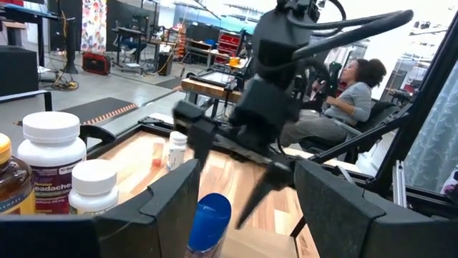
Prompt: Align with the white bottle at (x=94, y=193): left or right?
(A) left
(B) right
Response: A

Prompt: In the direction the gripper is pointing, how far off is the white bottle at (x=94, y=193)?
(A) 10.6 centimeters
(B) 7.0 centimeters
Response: A

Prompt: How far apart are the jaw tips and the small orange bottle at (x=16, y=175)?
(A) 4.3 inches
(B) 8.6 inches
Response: B

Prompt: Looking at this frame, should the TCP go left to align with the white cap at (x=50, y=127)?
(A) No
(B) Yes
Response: B

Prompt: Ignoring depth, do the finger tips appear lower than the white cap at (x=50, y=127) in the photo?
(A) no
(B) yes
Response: B

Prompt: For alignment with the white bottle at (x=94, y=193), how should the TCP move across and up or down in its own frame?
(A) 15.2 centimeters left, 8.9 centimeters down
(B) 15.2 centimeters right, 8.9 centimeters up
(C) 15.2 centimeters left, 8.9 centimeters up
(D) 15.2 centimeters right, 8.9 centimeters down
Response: A

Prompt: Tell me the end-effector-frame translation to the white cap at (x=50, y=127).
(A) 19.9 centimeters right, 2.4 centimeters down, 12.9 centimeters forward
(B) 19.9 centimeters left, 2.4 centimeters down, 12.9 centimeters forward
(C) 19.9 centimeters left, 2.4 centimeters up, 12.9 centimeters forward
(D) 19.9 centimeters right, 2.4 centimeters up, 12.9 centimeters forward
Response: B

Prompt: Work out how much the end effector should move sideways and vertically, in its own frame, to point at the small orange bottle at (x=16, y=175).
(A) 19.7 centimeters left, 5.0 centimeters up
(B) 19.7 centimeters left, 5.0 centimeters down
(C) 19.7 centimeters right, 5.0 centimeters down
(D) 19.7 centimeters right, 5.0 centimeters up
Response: B

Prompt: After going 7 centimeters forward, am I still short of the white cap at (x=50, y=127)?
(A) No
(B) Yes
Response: B

